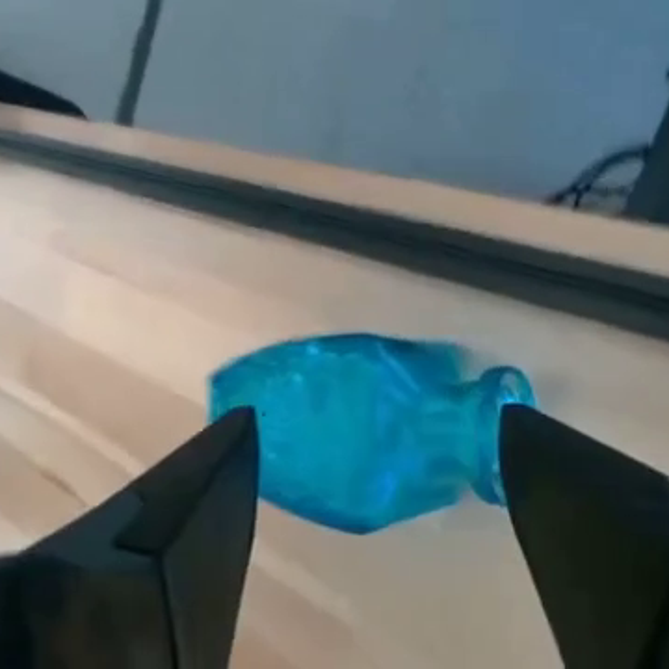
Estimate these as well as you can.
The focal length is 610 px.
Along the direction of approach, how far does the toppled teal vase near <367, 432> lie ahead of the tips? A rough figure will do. 9 cm ahead.
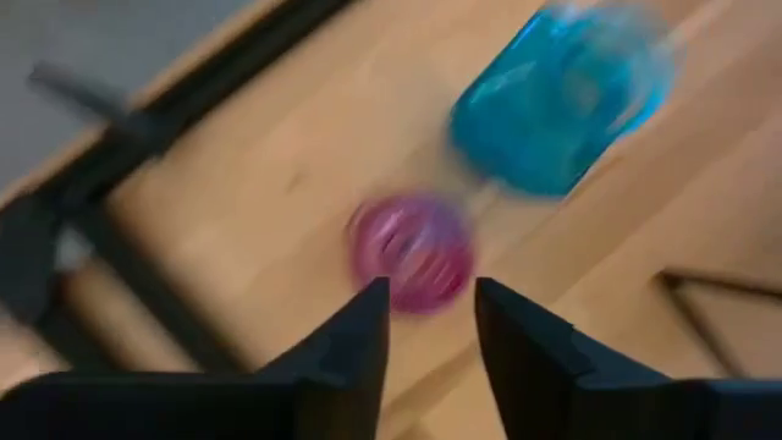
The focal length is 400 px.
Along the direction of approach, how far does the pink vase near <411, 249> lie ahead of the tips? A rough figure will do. 14 cm ahead.
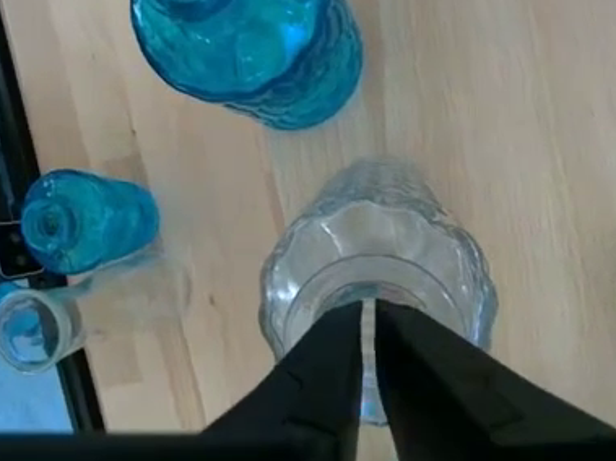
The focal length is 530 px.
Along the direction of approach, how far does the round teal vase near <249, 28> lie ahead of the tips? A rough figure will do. 6 cm ahead.
